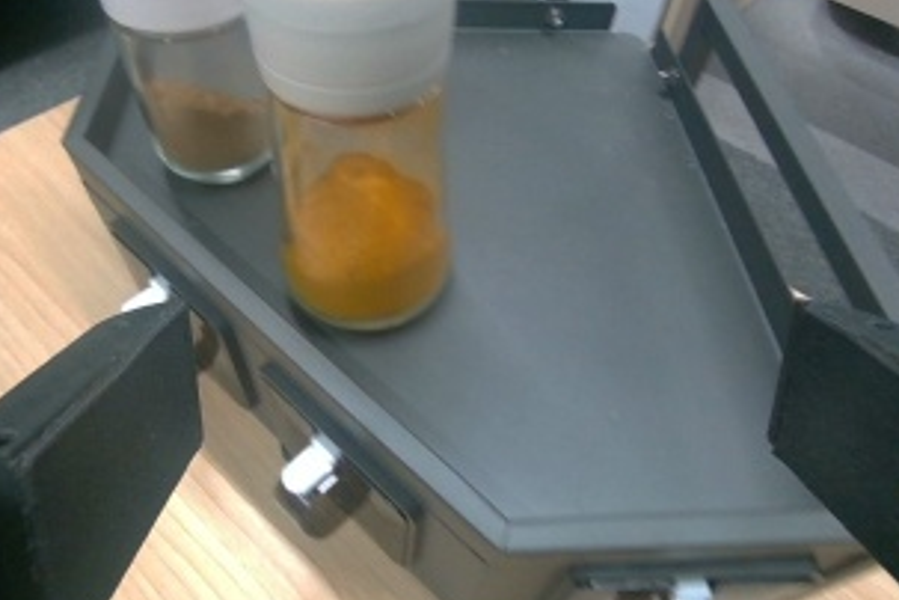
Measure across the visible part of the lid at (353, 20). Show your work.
True size ~ 4.8 cm
Edges: (250, 20), (452, 20)
Size in the image = 452 - 250 = 202 px
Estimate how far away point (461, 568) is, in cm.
21.0
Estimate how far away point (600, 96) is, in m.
0.323
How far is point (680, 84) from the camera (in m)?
0.318
